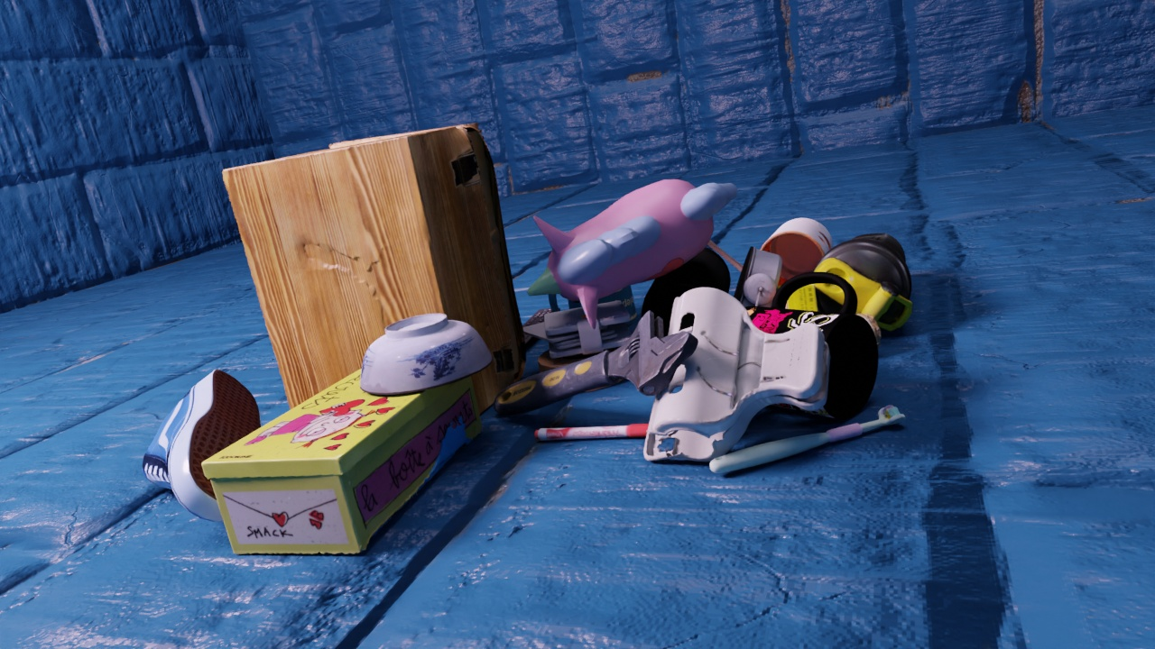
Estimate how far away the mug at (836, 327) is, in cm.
67.8
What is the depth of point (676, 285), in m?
0.87
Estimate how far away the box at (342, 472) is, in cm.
67.6
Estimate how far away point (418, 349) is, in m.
0.68
